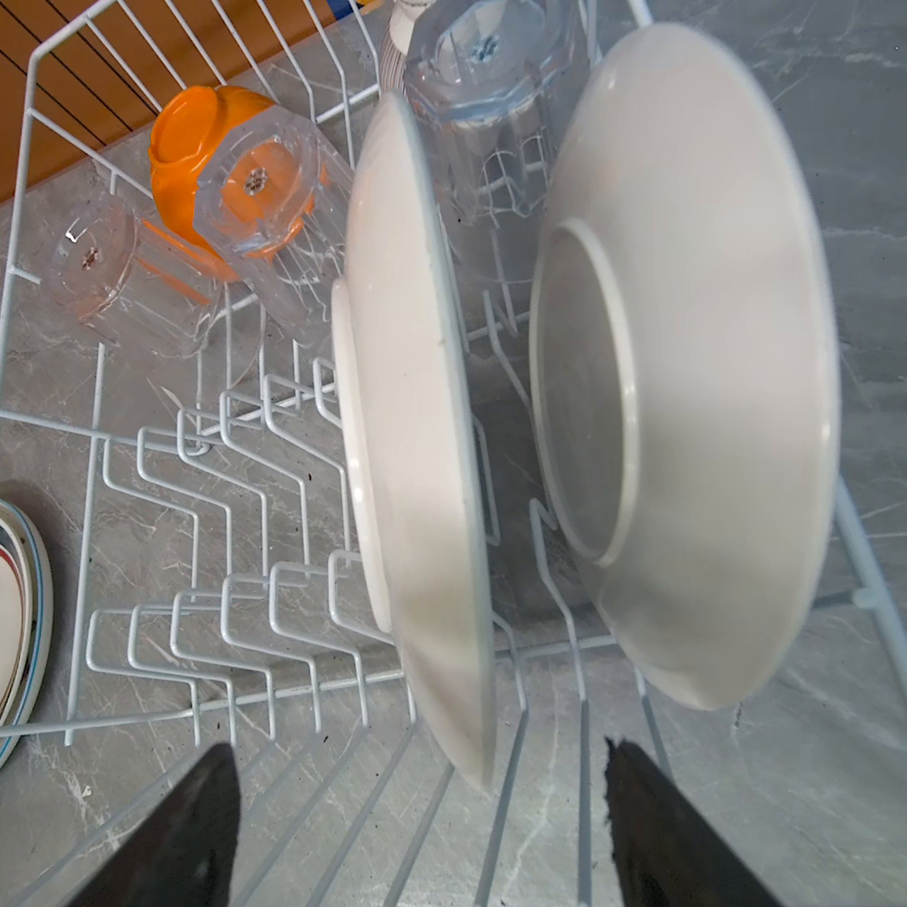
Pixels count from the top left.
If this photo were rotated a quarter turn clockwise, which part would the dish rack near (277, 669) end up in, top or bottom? Top
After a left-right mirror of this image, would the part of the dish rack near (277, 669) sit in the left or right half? Right
